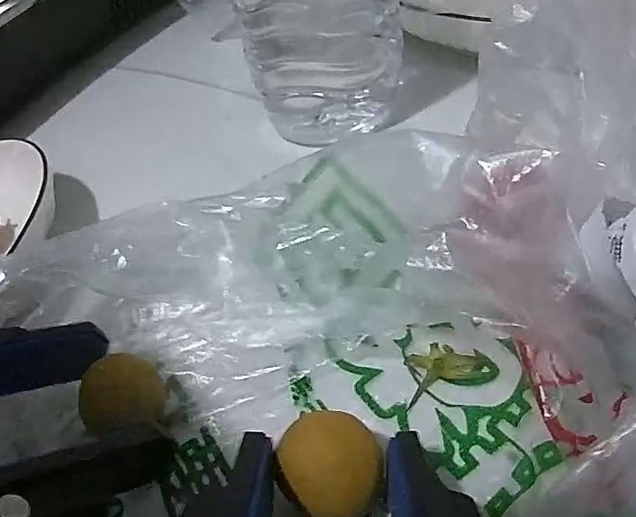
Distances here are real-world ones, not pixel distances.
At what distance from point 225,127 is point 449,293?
6.77 inches

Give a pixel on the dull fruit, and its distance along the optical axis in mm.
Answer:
(120,389), 135 mm

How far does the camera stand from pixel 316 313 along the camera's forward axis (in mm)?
159

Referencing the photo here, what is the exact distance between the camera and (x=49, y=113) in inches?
13.30

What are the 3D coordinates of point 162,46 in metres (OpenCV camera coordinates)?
(-0.116, -0.160, 0.375)

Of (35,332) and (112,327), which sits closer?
(35,332)

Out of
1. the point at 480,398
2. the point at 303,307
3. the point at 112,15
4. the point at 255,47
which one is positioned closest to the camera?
the point at 480,398

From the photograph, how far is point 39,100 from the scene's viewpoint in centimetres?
36.3

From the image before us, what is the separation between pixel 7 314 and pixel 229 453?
0.078 metres

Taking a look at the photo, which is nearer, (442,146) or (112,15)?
(442,146)

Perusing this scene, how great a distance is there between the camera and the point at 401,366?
0.482ft

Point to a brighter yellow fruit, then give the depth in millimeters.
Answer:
[330, 469], 110 millimeters

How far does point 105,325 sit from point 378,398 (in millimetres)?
88

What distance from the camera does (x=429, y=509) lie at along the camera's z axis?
86 millimetres

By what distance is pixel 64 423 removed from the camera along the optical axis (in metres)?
0.152

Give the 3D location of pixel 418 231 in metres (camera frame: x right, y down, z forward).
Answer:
(0.028, -0.008, 0.152)

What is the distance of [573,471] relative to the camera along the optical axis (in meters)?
0.091

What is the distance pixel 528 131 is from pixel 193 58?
26.7 centimetres

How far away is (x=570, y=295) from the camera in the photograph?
0.096 meters
